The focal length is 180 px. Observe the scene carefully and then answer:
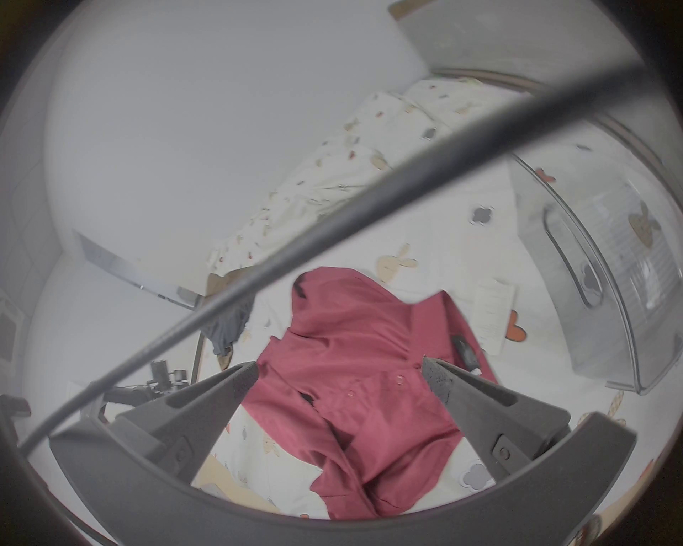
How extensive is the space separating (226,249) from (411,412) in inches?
53.80

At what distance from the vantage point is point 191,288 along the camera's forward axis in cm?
190.8

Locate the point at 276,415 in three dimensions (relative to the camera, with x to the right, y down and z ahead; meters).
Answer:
(-0.129, 0.284, 0.300)

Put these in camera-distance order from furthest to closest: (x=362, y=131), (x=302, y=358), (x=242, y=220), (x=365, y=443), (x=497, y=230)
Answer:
(x=242, y=220), (x=362, y=131), (x=302, y=358), (x=497, y=230), (x=365, y=443)

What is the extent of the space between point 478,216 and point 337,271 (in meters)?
0.28

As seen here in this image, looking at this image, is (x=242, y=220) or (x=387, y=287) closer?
(x=387, y=287)

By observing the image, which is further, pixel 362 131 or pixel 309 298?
pixel 362 131

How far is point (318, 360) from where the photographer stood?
307 mm

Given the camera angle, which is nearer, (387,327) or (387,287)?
(387,327)

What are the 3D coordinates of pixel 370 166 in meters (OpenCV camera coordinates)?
(0.076, -0.274, 0.432)

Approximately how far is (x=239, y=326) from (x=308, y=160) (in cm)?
83.1

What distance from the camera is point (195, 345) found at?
7.852ft

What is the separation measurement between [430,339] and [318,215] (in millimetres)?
516

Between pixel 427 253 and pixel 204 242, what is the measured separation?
1729 millimetres

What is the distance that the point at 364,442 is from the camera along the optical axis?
0.20m

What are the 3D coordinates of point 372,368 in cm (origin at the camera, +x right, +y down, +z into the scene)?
(4.7, 14.2, 25.4)

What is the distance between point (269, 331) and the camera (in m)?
0.54

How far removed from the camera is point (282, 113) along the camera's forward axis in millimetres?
731

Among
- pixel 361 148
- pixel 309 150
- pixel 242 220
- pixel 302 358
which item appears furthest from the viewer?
pixel 242 220

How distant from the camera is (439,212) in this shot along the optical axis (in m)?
0.32

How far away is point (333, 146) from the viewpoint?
28.27 inches

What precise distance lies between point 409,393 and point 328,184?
563 mm

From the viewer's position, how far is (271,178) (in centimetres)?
101.3
